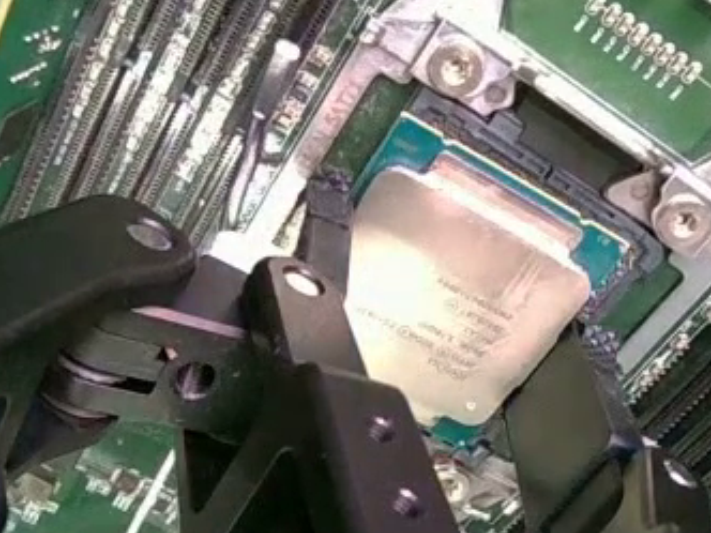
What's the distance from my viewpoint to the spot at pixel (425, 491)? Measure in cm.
7.9 centimetres, roughly.
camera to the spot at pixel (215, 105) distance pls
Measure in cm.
The camera is 14.5 centimetres from the spot at pixel (215, 105).
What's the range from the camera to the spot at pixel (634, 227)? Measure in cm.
14.6 centimetres from the camera.
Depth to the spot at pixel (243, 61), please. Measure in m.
Close to 0.141 metres.
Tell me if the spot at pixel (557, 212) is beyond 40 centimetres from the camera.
No
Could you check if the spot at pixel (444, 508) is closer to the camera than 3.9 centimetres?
No
